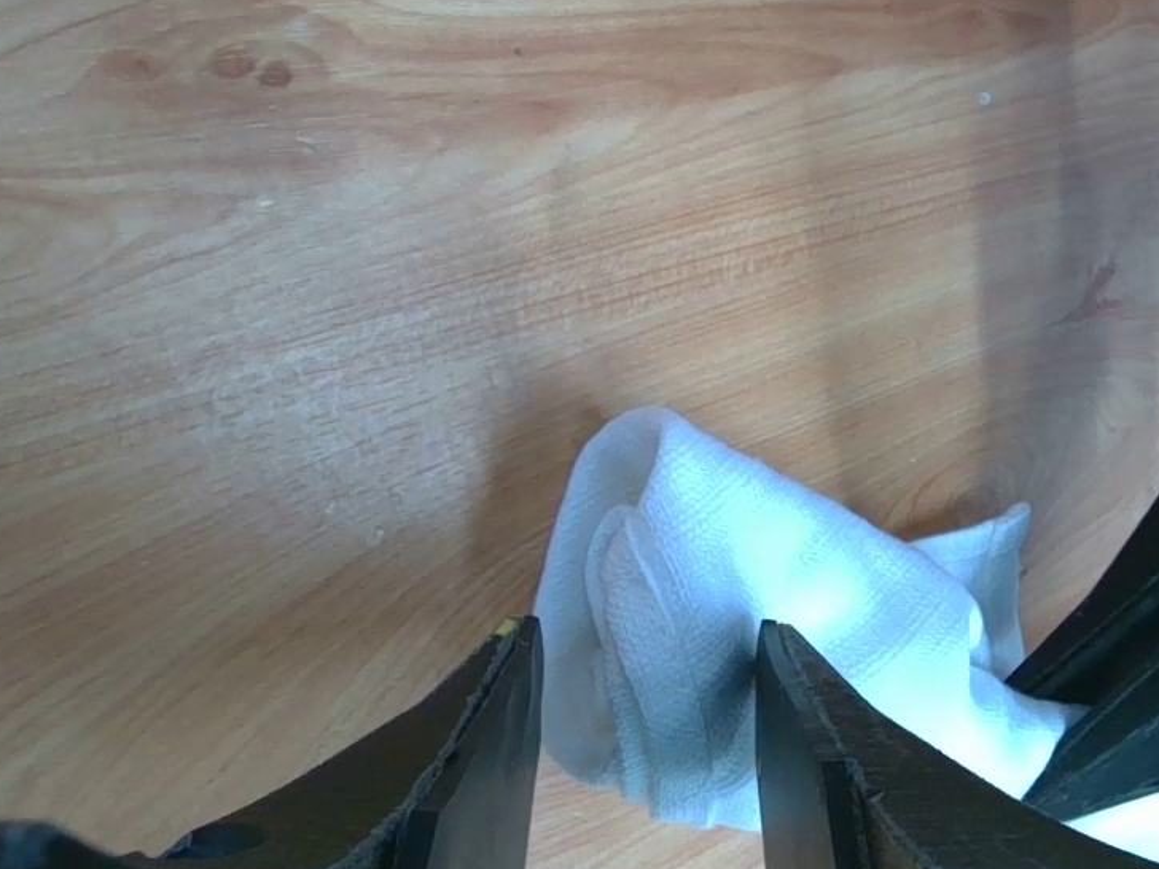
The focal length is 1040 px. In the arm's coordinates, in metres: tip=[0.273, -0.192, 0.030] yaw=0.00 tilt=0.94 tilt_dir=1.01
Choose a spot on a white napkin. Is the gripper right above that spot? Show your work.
White napkin: pixel (698, 549)
Where the gripper would land: (647, 654)
Offset right in the image ≈ 0.004 m
Offset up in the image ≈ 0.016 m
Image right, in the arm's axes = (cos(yaw), sin(yaw)) = (cos(0.00), sin(0.00)) = (1.000, 0.000)
Image up, in the arm's axes = (-sin(yaw), cos(yaw)) = (0.000, 1.000)
Move = offset right * image right + offset up * image up = 0.004 * (1.000, 0.000) + 0.016 * (0.000, 1.000) = (0.004, 0.016) m
New position = tip + move = (0.273, -0.192) + (0.004, 0.016) = (0.277, -0.176) m
Length of the move = sqrt(0.004^2 + 0.016^2) = 0.016 m
Lined up (within 0.02 m)? 0.016 < 0.02, so yes
